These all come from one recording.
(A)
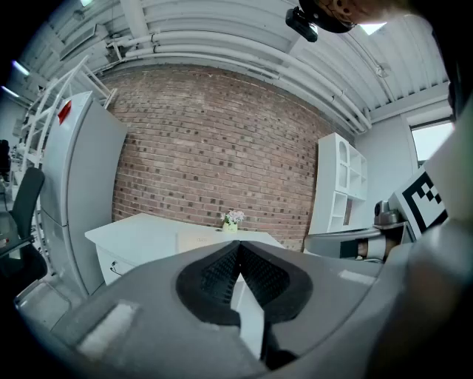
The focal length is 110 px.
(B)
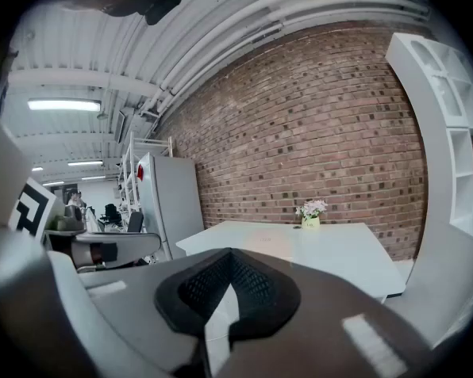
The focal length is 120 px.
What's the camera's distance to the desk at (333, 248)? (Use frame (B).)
approximately 44.6 centimeters
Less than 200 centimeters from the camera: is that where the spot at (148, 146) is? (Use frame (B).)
yes
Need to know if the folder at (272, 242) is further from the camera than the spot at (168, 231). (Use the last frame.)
no
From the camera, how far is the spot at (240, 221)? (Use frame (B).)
approximately 115.1 centimeters
